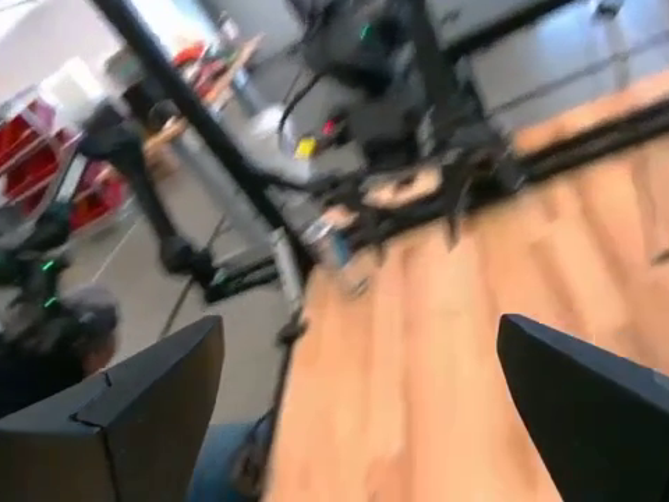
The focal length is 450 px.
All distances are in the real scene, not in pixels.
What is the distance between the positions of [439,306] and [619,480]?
1.962 feet

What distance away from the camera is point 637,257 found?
0.549 metres

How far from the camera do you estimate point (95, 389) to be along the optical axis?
6.7 centimetres

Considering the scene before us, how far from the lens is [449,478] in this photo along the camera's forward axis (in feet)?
1.548

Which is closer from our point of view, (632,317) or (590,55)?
(632,317)

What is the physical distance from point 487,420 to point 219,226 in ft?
10.794

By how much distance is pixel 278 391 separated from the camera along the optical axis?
2.293 ft

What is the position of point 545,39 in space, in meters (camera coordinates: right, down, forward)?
(1.419, -1.421, 3.060)

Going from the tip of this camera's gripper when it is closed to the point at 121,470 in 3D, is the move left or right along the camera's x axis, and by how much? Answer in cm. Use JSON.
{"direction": "left", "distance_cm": 3.8}

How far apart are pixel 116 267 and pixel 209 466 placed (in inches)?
161.81

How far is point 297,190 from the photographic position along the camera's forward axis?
30.87 inches

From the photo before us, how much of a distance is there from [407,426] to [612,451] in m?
0.503

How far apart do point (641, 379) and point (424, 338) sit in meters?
0.570

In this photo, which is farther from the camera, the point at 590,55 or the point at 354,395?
the point at 590,55

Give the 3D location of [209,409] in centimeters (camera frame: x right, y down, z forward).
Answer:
(-2.7, 3.4, 9.6)

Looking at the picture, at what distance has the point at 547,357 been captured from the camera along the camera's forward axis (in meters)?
0.088

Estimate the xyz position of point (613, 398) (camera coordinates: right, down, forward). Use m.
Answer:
(0.044, 0.023, 0.071)

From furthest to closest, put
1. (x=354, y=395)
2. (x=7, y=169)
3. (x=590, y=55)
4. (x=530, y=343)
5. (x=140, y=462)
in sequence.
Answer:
(x=7, y=169) → (x=590, y=55) → (x=354, y=395) → (x=530, y=343) → (x=140, y=462)

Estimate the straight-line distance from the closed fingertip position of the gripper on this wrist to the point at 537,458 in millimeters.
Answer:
427

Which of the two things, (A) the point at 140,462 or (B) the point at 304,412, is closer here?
(A) the point at 140,462

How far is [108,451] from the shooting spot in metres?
0.059

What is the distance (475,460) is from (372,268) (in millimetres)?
389

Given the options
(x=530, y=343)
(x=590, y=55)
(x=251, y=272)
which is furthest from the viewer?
(x=590, y=55)

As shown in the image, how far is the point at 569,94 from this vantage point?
96.50 inches

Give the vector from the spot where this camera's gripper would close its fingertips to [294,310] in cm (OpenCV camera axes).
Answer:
(-8.1, 8.9, 71.9)

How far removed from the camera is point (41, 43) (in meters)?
3.486

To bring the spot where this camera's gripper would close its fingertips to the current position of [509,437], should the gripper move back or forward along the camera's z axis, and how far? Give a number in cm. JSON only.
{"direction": "forward", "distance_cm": 36.2}
